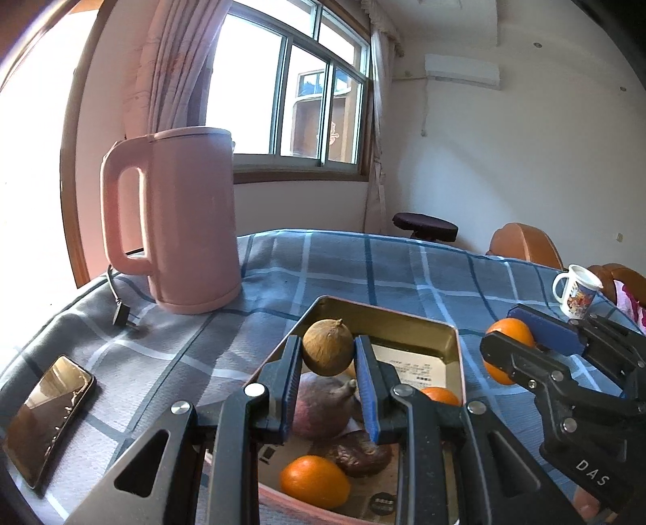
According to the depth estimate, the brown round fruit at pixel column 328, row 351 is 108 millimetres from the camera.
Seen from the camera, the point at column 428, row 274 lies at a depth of 399 millimetres.
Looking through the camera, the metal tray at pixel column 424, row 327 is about 238 millimetres away.
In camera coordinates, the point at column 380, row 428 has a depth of 65 millimetres.
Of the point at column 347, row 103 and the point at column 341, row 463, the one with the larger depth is the point at column 347, row 103.
